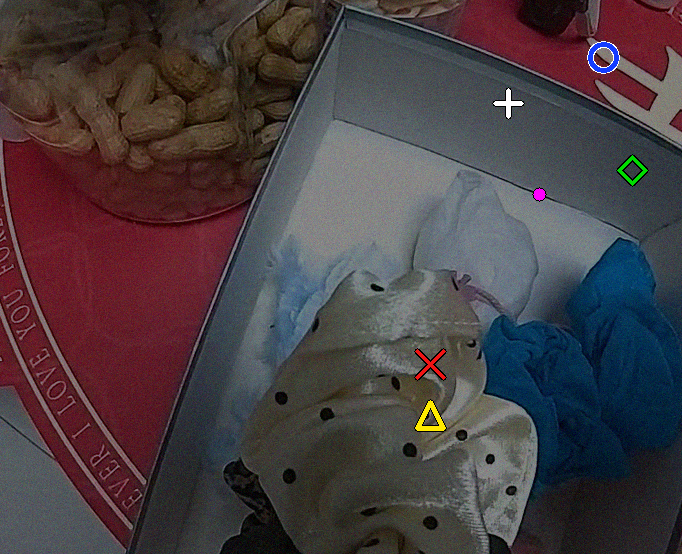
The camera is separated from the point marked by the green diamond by 24.8 cm.
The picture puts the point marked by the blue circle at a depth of 34.3 cm.
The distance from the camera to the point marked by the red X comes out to 9.7 cm.
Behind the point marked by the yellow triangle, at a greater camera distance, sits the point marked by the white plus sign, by 14.4 cm.
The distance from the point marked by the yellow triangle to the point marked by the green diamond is 21.1 cm.
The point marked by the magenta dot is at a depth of 31.1 cm.
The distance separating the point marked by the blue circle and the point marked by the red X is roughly 34.3 cm.
